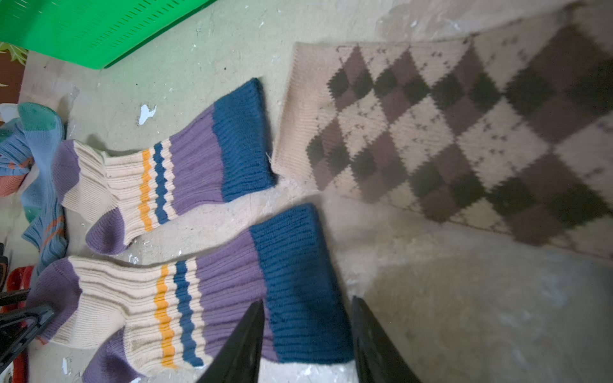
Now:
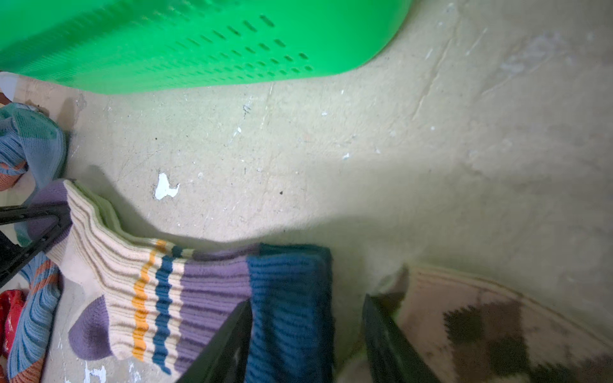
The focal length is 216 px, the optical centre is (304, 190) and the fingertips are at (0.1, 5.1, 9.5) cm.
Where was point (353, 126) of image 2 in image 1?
[264, 4]
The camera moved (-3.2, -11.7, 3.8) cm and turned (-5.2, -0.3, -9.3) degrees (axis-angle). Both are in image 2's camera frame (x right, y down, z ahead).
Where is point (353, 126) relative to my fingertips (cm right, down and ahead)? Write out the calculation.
Match in image 1: (264, 4)
Lens distortion: small, but non-square pixels can throw off triangulation
Depth by eye ≈ 11.2 cm
Right of the camera ≈ 2.6 cm
Down from the camera ≈ -3.1 cm
From the fingertips = (right, down, depth) − fingertips = (2.6, -3.1, 11.2) − (0.1, 5.1, 9.5) = (2.5, -8.2, 1.7) cm
Between the fingers? no
